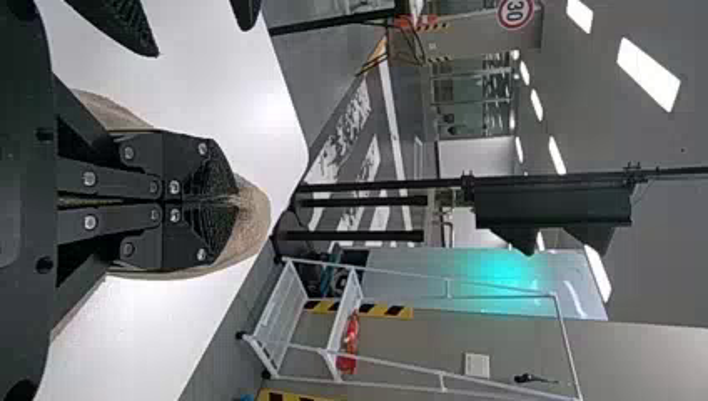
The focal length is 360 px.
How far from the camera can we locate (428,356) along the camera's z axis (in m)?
1.990

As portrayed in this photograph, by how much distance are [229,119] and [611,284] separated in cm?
521.3

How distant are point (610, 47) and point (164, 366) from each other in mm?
5410

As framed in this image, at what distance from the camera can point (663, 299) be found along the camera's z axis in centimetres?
350.2

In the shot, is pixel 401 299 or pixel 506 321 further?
pixel 401 299

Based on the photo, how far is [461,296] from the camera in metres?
2.135

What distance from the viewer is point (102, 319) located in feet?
1.124

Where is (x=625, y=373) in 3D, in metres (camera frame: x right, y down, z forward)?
(1.270, 0.834, 1.716)

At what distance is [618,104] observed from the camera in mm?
4138

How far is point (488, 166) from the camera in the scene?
28.313 feet

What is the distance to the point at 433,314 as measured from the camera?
218.9 centimetres

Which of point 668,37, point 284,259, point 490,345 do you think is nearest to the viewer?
point 490,345

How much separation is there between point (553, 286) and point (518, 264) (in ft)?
0.813

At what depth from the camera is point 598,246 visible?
1.851m

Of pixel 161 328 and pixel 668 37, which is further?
pixel 668 37

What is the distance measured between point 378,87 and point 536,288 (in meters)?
3.284

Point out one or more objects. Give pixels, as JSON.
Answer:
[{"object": "towel", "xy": [256, 218]}]

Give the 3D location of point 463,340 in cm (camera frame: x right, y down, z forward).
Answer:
(58.3, 79.1, 202.6)
